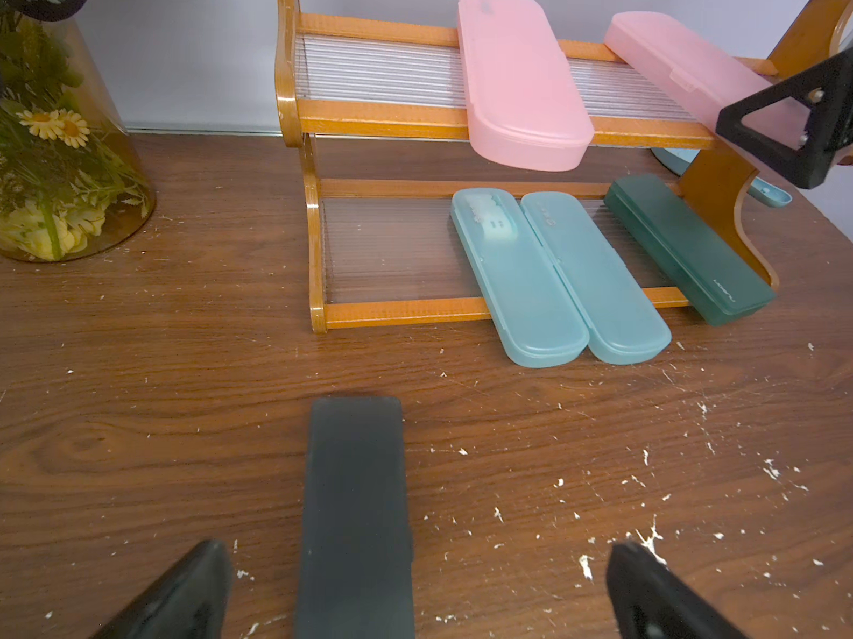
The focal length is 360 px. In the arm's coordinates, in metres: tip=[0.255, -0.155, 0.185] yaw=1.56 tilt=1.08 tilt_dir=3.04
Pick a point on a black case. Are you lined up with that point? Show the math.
Black case: pixel (354, 512)
Spot straight below the gripper: (390, 582)
Error right in the picture ≈ -0.024 m
Error up in the picture ≈ 0.036 m
Picture right, in the arm's axes = (cos(yaw), sin(yaw)) = (cos(1.56), sin(1.56)) = (0.011, 1.000)
Picture up, in the arm's axes = (-sin(yaw), cos(yaw)) = (-1.000, 0.011)
Move = error right × picture right + error up × picture up = -0.024 × (0.011, 1.000) + 0.036 × (-1.000, 0.011) = (-0.036, -0.024) m
New position = tip + move = (0.255, -0.155) + (-0.036, -0.024) = (0.219, -0.179) m
Length of the move = √((-0.036)² + (-0.024)²) = 0.043 m
Lined up (within 0.02 m)? 0.043 ≥ 0.02, so no
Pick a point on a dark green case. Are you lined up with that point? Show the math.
Dark green case: pixel (690, 250)
Spot straight below the gripper: (390, 582)
Error right in the picture ≈ 0.306 m
Error up in the picture ≈ 0.283 m
Picture right, in the arm's axes = (cos(yaw), sin(yaw)) = (cos(1.56), sin(1.56)) = (0.011, 1.000)
Picture up, in the arm's axes = (-sin(yaw), cos(yaw)) = (-1.000, 0.011)
Move = error right × picture right + error up × picture up = 0.306 × (0.011, 1.000) + 0.283 × (-1.000, 0.011) = (-0.280, 0.309) m
New position = tip + move = (0.255, -0.155) + (-0.280, 0.309) = (-0.025, 0.154) m
Length of the move = √((-0.280)² + 0.309²) = 0.417 m
Lined up (within 0.02 m)? 0.417 ≥ 0.02, so no
